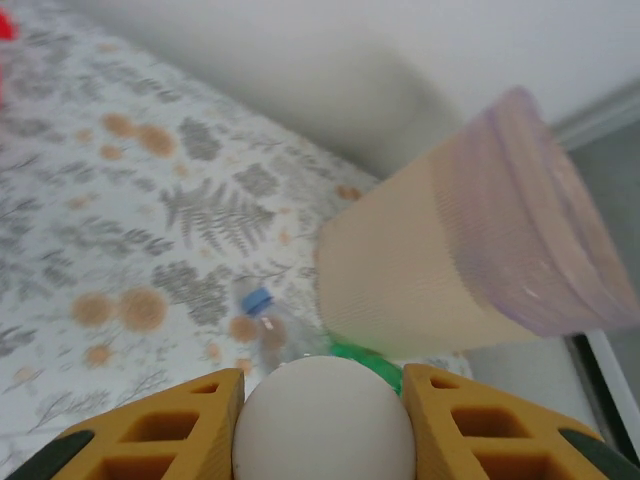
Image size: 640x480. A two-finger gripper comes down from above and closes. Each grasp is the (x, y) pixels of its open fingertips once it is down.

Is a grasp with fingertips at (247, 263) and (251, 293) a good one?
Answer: No

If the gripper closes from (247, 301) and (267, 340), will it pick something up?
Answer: No

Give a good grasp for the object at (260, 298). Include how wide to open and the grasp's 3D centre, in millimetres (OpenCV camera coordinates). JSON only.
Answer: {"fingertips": [[240, 286], [258, 325]], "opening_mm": 47, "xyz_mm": [-72, 71, 429]}

